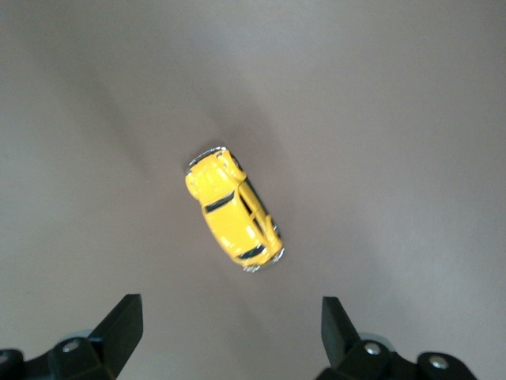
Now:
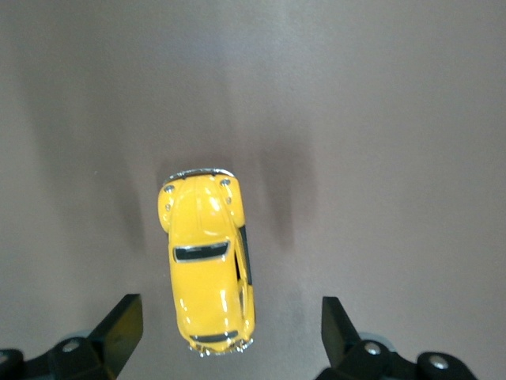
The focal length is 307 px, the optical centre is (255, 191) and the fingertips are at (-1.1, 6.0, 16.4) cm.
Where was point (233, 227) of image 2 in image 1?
[235, 181]
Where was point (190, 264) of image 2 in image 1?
[214, 212]
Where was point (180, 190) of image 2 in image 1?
[196, 170]
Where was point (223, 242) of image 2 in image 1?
[230, 192]
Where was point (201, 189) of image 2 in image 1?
[208, 165]
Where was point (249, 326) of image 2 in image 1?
[274, 241]
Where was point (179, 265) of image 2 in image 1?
[209, 215]
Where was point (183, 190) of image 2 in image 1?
[197, 169]
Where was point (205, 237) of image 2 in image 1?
[219, 194]
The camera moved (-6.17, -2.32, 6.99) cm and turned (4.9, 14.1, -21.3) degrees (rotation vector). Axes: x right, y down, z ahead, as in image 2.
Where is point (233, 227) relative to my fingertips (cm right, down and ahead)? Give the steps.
In image 1: (235, 181)
Lens distortion: small
With the camera's turn undone = (235, 181) rotated by (-4.9, -14.1, 21.3) degrees = (158, 186)
Parallax in x = 158 - 233 = -75 px
Pixels from centre = 158 - 255 = -97 px
Depth = (focal length × move right - pixels from centre × move ahead) / parallax = (307 × (-6.17) - (-97) × 6.99) / (-75) = (-1894.19 - (-678.03)) / (-75) = -1216.16 / (-75) = 16.2 cm
Right of the camera = (x - centre x) × depth / focal length = (233 - 255) × 16.2 / 307 = -1.2 cm
Down from the camera = (y - centre y) × depth / focal length = (227 - 191) × 16.2 / 307 = 1.9 cm
Offset = (right, down, depth) - fingertips = (-1.2, 1.9, 16.2) - (-1.1, 6.0, 16.4) = (-0.1, -4.1, -0.2) cm
Between the fingers? no
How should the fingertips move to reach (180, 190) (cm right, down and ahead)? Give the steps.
In image 1: (196, 170)
Lens distortion: small
With the camera's turn undone = (196, 170) rotated by (-4.9, -14.1, 21.3) degrees = (122, 159)
Parallax in x = 122 - 180 = -58 px
Pixels from centre = 122 - 255 = -133 px
Depth = (focal length × move right - pixels from centre × move ahead) / parallax = (307 × (-6.17) - (-133) × 6.99) / (-58) = (-1894.19 - (-929.67)) / (-58) = -964.52 / (-58) = 16.6 cm
Right of the camera = (x - centre x) × depth / focal length = (180 - 255) × 16.6 / 307 = -4.1 cm
Down from the camera = (y - centre y) × depth / focal length = (190 - 191) × 16.6 / 307 = -0.1 cm
Offset = (right, down, depth) - fingertips = (-4.1, -0.1, 16.6) - (-1.1, 6.0, 16.4) = (-3.0, -6.1, 0.2) cm
Between the fingers? no
